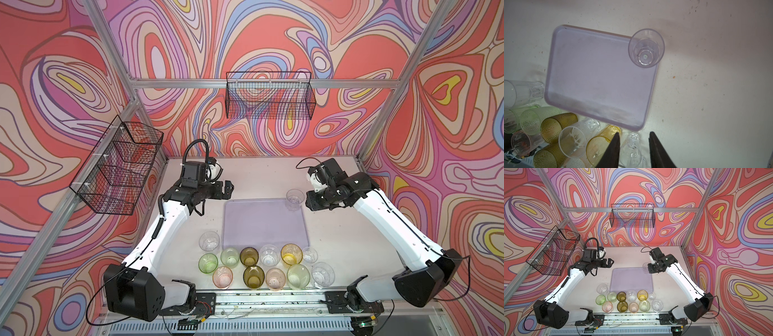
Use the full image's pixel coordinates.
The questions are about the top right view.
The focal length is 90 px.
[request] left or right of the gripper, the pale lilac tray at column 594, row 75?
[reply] Pretty sure it's left.
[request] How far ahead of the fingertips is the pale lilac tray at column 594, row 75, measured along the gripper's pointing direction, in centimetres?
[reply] About 24.4 centimetres along the axis.
